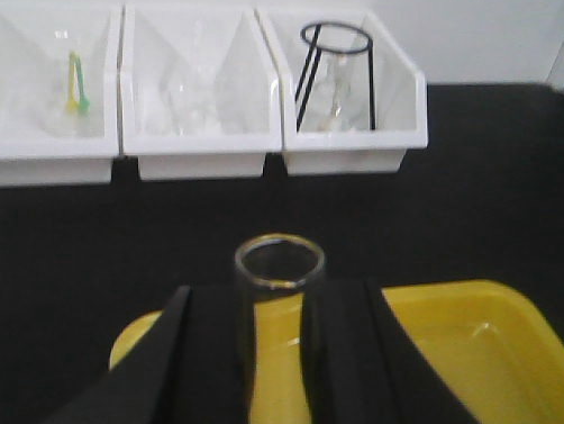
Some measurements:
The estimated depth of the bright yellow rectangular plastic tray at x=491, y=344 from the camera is 0.461 m.
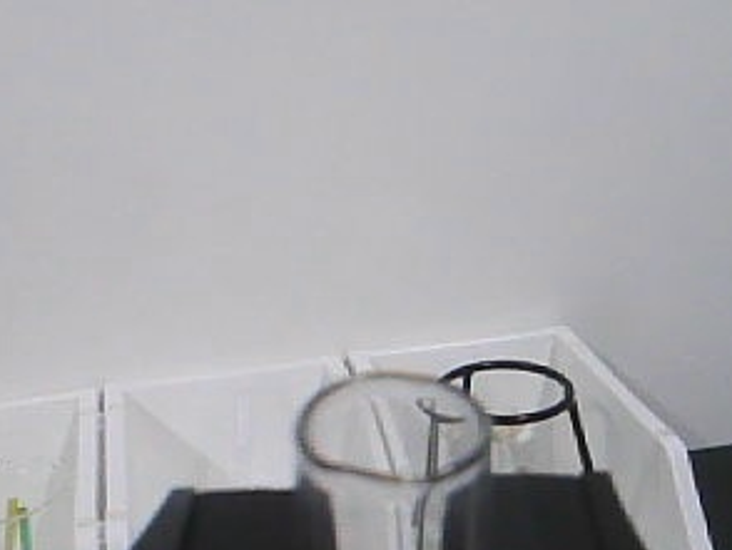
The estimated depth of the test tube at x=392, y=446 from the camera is 0.129 m.
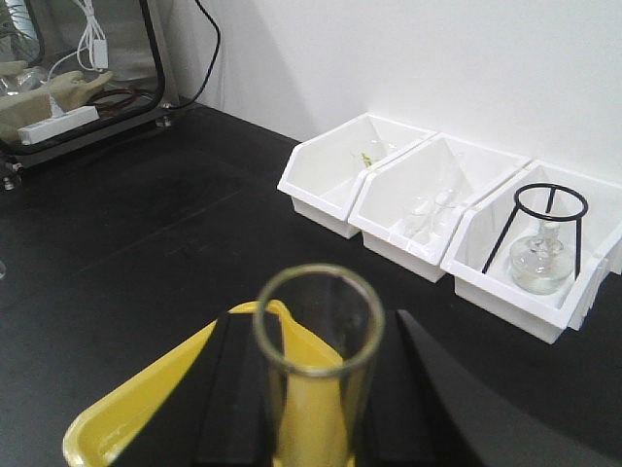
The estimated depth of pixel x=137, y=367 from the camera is 0.582 m.
